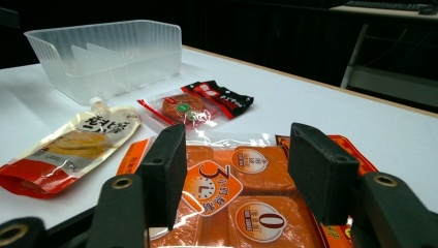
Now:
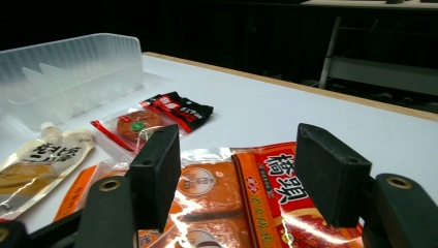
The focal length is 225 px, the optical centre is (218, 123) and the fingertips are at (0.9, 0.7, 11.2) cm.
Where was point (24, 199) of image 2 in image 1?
[86, 162]
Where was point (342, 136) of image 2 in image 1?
[383, 136]
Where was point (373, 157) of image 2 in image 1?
[416, 157]
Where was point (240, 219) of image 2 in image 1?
[297, 198]
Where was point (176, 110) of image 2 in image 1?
[216, 97]
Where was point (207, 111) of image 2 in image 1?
[247, 100]
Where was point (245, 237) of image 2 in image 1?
[304, 214]
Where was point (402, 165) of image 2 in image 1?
out of view
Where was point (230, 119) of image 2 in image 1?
[270, 110]
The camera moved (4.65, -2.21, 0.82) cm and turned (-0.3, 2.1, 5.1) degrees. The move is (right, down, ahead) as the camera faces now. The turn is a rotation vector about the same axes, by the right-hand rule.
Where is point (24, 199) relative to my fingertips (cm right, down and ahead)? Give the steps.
In image 1: (86, 162)
Lens distortion: small
Corrected for the turn = (86, 162) rotated by (0.3, -2.1, -5.1) degrees = (79, 174)
Shift in x = 79 − 24 = 55 px
Pixels from centre = 79 − 218 = -139 px
Depth = (focal length × move right − pixels from centre × move ahead) ÷ shift = (225 × 4.65 − (-139) × 0.82) ÷ 55 = (1046.25 − (-113.98)) ÷ 55 = 1160.23 ÷ 55 = 21.1 cm
Right of the camera ≈ -18.4 cm
Down from the camera ≈ 7.2 cm
From the fingertips = (right, down, depth) − fingertips = (-18.4, 7.2, 21.1) − (0.9, 0.7, 11.2) = (-19.3, 6.5, 9.9) cm
Between the fingers? no
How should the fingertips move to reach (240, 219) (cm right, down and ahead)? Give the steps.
In image 1: (297, 198)
Lens distortion: small
Corrected for the turn = (297, 198) rotated by (0.3, -2.1, -5.1) degrees = (294, 189)
Shift in x = 294 − 240 = 54 px
Pixels from centre = 294 − 218 = 76 px
Depth = (focal length × move right − pixels from centre × move ahead) ÷ shift = (225 × 4.65 − 76 × 0.82) ÷ 54 = (1046.25 − 62.32) ÷ 54 = 983.93 ÷ 54 = 18.2 cm
Right of the camera = (x − centre x) × depth ÷ focal length = (240 − 218) × 18.2 ÷ 225 = 1.8 cm
Down from the camera = (y − centre y) × depth ÷ focal length = (219 − 123) × 18.2 ÷ 225 = 7.8 cm
From the fingertips = (right, down, depth) − fingertips = (1.8, 7.8, 18.2) − (0.9, 0.7, 11.2) = (0.9, 7.1, 7.0) cm
Between the fingers? no
